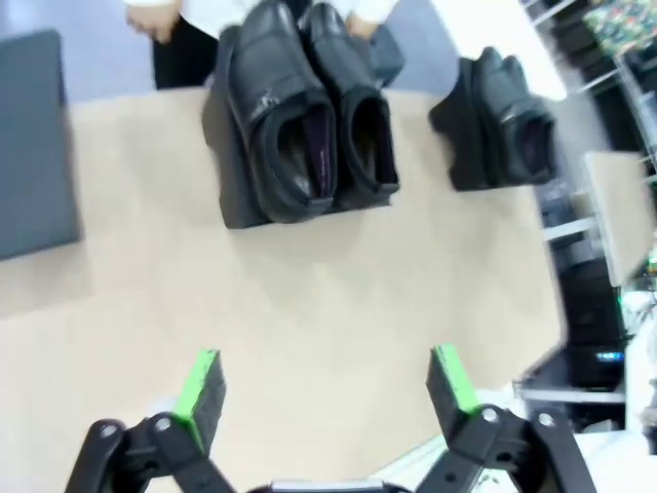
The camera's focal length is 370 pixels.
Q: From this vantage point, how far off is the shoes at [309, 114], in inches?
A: 14.0 in
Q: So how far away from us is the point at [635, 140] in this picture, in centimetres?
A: 260.0 cm
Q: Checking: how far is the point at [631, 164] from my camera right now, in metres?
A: 1.639 m
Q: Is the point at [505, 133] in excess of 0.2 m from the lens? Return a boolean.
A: true
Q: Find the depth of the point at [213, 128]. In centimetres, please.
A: 43.1 cm
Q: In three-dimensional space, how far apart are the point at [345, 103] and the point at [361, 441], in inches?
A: 17.2 in
